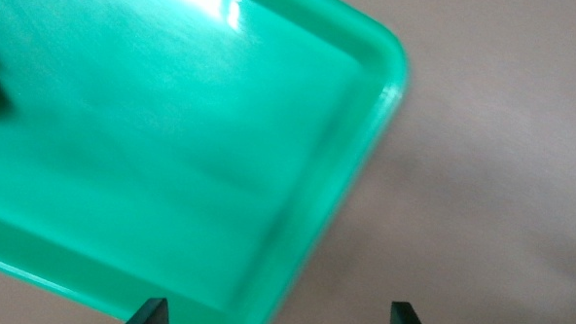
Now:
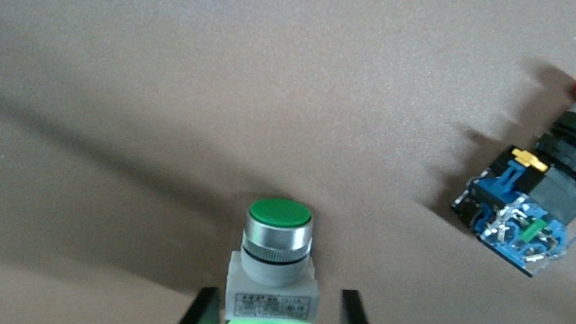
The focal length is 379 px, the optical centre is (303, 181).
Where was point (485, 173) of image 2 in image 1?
out of view
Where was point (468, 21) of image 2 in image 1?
out of view
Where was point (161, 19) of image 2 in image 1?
[467, 266]
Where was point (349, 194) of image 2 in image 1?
out of view
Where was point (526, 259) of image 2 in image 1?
out of view
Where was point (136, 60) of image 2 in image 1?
[454, 282]
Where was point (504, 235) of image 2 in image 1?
out of view
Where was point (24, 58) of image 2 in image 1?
[405, 286]
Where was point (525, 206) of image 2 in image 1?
out of view
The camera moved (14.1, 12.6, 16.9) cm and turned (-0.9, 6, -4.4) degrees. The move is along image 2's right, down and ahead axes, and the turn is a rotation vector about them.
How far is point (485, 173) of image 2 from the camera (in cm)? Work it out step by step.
In image 1: out of view, so can't triangulate
Estimated depth ≈ 16.2 cm
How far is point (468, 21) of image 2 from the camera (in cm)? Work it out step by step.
In image 1: out of view, so can't triangulate
Estimated depth ≈ 14.2 cm
